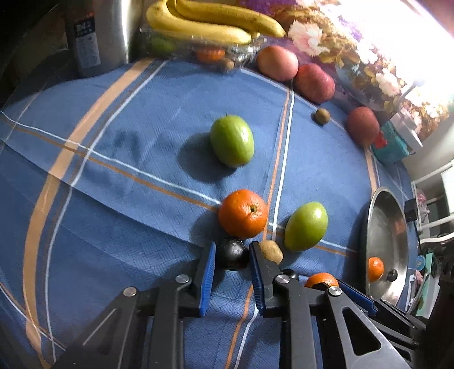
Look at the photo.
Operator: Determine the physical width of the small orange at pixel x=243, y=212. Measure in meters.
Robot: Around 0.037 m
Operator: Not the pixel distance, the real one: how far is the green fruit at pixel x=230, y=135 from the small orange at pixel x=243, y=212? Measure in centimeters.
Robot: Around 6.5 cm
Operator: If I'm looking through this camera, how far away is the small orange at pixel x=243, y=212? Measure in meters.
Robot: Around 0.125 m
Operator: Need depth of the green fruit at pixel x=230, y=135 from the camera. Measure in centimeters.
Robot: Around 13.9 cm
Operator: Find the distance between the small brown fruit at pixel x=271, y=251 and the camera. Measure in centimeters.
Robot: Around 13.5 cm
